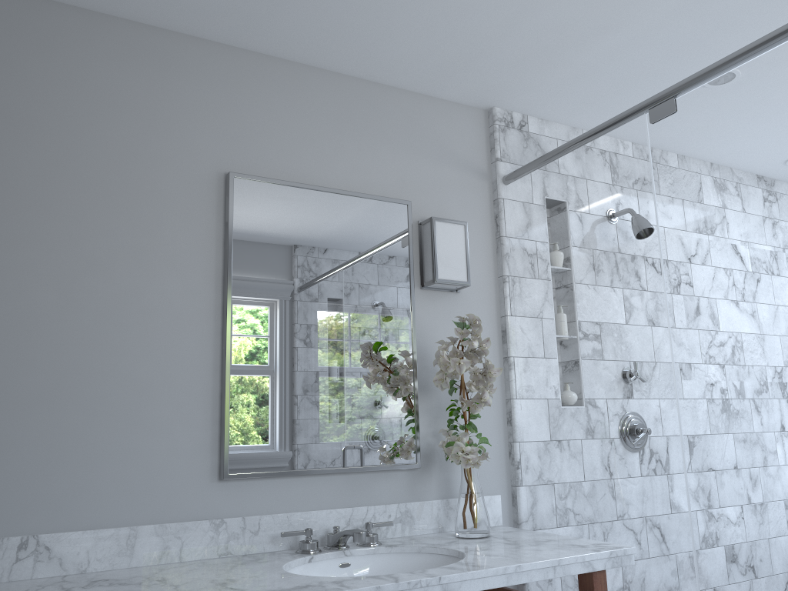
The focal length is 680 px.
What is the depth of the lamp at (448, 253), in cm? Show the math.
Edges: (443, 218), (445, 290)
Actual size ≈ 27.2 cm
Size in pixels = √((445 - 443)² + (290 - 218)²) = 72 px
Depth = focal length · actual size / size in pixels = 680 · 27.2 / 72 = 256.9 cm
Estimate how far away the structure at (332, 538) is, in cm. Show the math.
Edges: (280, 535), (393, 525)
Actual size ≈ 34.9 cm
Size in pixels = √((393 - 280)² + (535 - 525)²) = 113 px
Depth = focal length · actual size / size in pixels = 680 · 34.9 / 113 = 210.0 cm
